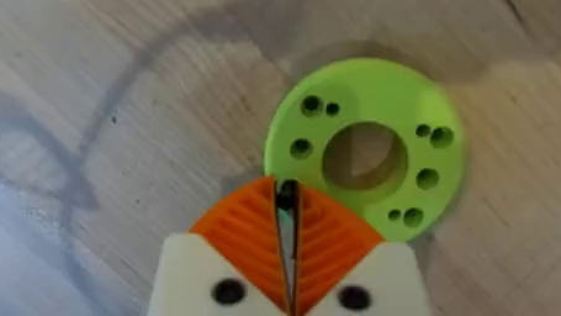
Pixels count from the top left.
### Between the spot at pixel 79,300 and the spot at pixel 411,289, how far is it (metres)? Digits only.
0.183

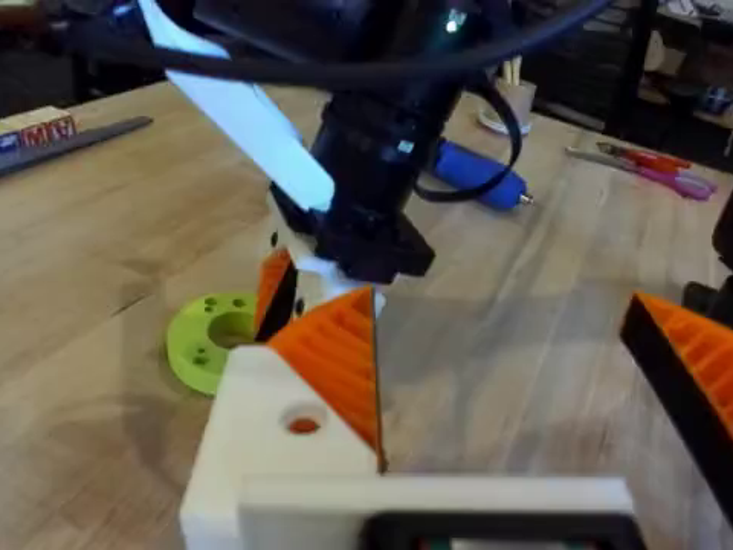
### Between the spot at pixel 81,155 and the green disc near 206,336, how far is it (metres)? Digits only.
0.324

